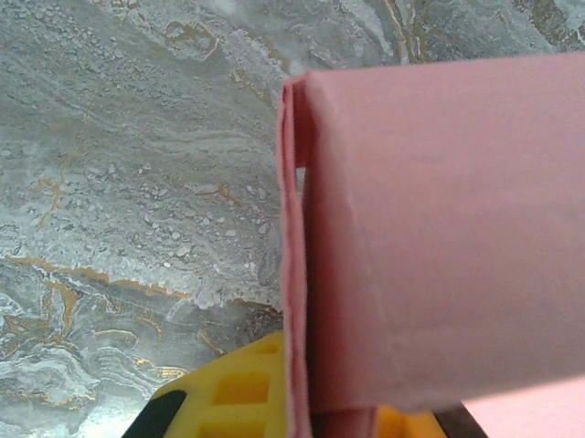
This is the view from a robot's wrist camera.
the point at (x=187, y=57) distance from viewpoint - 15.7 centimetres.
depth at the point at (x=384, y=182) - 7.0 centimetres.
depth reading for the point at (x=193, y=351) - 16.5 centimetres.
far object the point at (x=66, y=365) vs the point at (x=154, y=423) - The point at (x=66, y=365).
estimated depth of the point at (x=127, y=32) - 14.8 centimetres.
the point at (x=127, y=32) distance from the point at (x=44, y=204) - 7.8 centimetres.
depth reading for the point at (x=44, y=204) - 14.0 centimetres.
